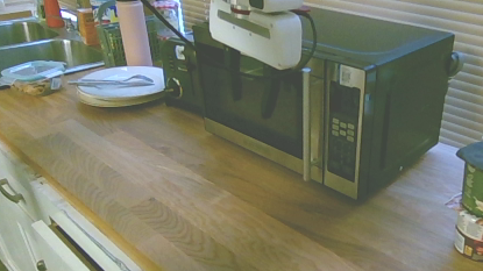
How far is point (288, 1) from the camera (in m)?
0.622
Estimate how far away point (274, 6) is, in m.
0.612
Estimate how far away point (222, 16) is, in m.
0.733
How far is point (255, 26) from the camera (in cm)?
67.4
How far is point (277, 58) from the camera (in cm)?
65.1
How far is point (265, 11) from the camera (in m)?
0.618
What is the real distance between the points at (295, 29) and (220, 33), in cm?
16.7
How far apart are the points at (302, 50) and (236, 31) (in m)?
0.121
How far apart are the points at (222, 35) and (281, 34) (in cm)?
15.9
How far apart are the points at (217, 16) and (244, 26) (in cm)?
7.6
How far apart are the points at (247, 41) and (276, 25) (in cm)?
9.0
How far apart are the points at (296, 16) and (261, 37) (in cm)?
6.2
